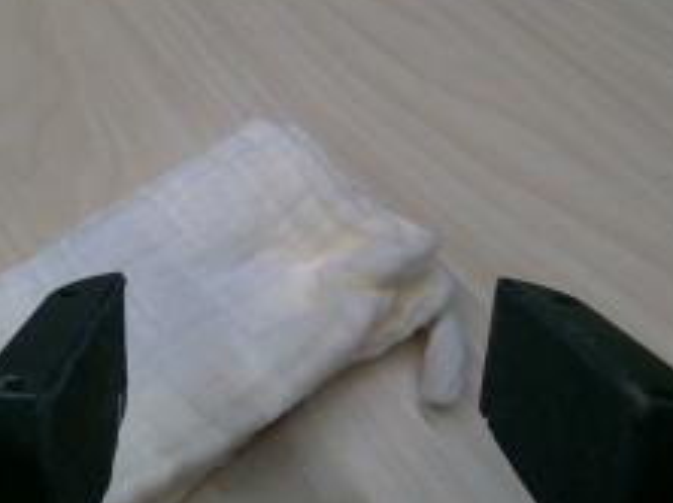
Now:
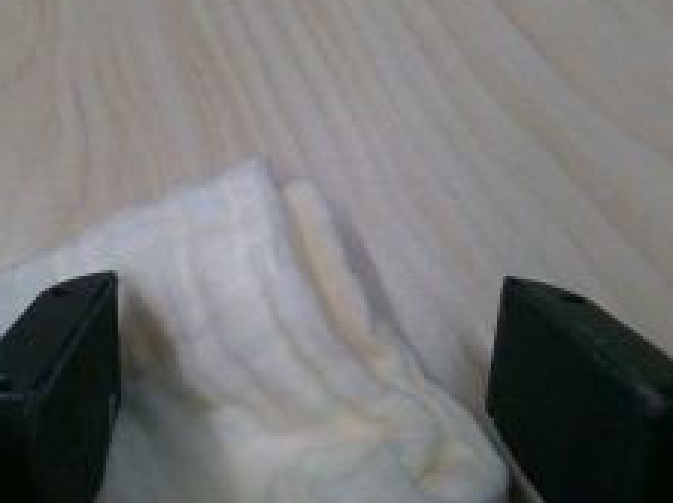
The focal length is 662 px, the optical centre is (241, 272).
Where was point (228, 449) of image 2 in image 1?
[256, 288]
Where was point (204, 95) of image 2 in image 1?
[184, 105]
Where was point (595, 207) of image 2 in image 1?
[439, 133]
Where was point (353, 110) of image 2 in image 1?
[282, 101]
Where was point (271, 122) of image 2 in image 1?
[232, 115]
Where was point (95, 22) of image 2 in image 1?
[98, 71]
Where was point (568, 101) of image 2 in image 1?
[411, 78]
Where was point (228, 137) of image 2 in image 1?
[207, 127]
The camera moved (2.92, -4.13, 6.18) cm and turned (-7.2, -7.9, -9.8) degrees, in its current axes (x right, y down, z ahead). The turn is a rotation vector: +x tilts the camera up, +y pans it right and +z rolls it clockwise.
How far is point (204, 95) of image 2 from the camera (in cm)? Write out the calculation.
Match in image 1: (184, 105)
Lens distortion: small
With the camera's turn undone = (184, 105) rotated by (7.2, 7.9, 9.8) degrees = (312, 14)
Shift in x = 312 - 204 = 108 px
Pixels from centre = 312 - 241 = 71 px
Depth = (focal length · move right - pixels from centre · move ahead) / shift = (662 · 2.92 - 71 · 6.18) / 108 = (1933.04 - 438.78) / 108 = 1494.26 / 108 = 13.8 cm
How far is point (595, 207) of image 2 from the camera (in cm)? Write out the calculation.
Match in image 1: (439, 133)
Lens distortion: small
With the camera's turn undone = (439, 133) rotated by (7.2, 7.9, 9.8) degrees = (582, 81)
Shift in y = 81 - 207 = -126 px
Pixels from centre = 81 - 272 = -191 px
Depth = (focal length · move down - pixels from centre · move ahead) / shift = (662 · (-4.13) - (-191) · 6.18) / (-126) = (-2734.06 - (-1180.38)) / (-126) = -1553.68 / (-126) = 12.3 cm
